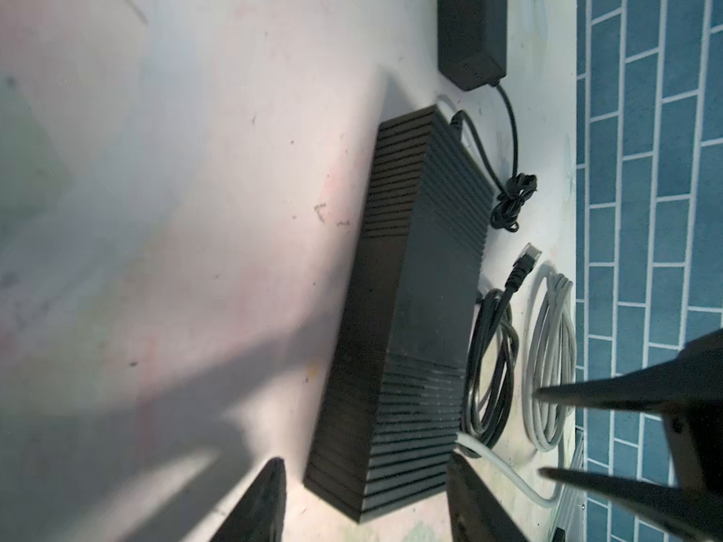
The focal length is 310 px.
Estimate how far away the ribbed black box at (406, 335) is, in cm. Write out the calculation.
Real size ≈ 14.3 cm
Opposite edges: (367, 519), (450, 129)
Apparent size = √((450 − 367)² + (519 − 129)²) = 399 px
Distance from the camera = focal length × real size / apparent size = 310 × 14.3 / 399 = 11.1 cm
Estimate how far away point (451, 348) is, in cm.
14.3
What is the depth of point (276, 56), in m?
0.101
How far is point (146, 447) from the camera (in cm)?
7.9
